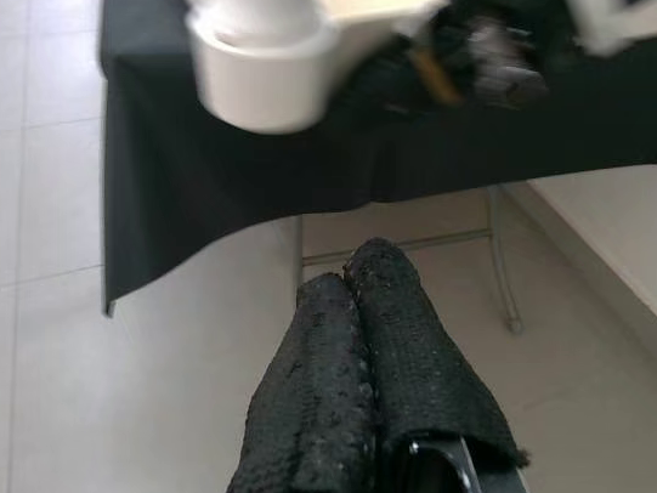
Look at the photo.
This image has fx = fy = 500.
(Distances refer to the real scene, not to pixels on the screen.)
Measured point to point, point [318, 396] and point [85, 330] are 922 millimeters apart.
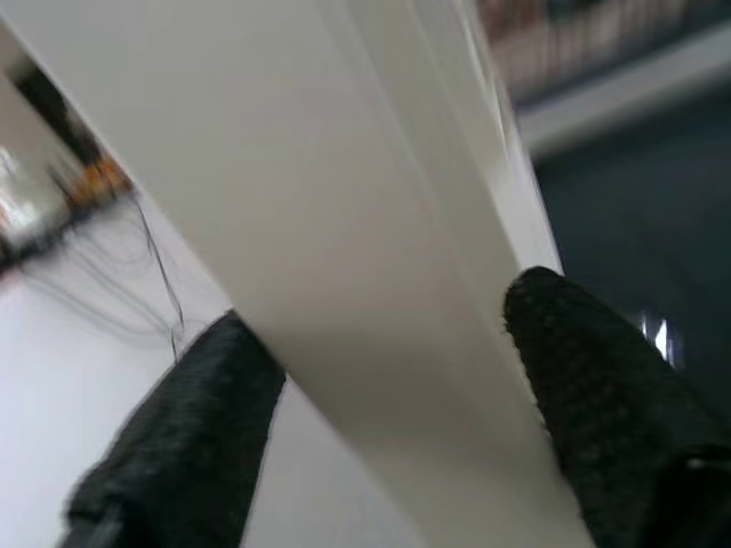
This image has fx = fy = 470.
Measured point to point, point [407, 202] and point [660, 365] are 42 millimeters apart.
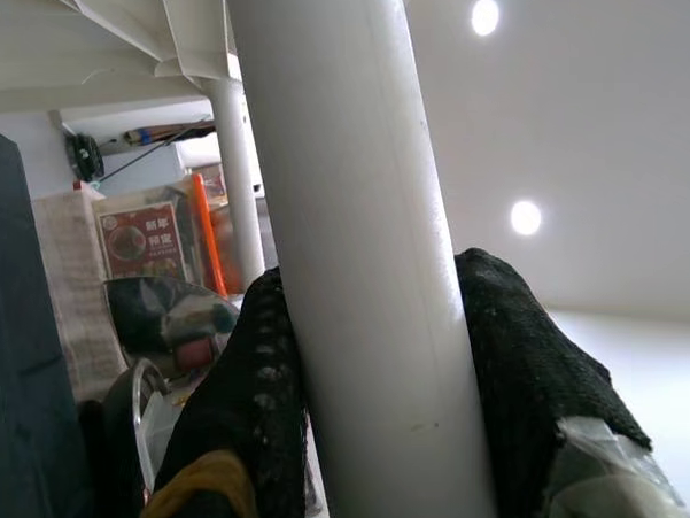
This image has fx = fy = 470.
Measured point to point, point [532, 299] and point [314, 321] are 34 millimeters apart.
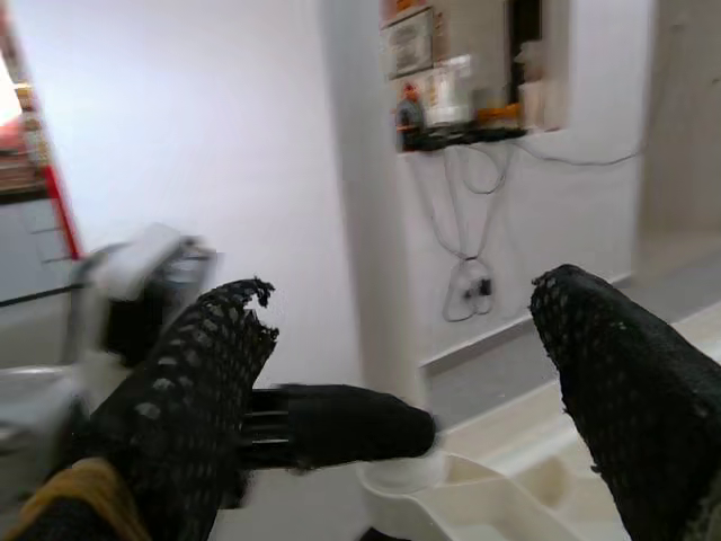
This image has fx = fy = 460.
Measured point to point, point [154, 443] and point [214, 324] are 24 millimeters apart.
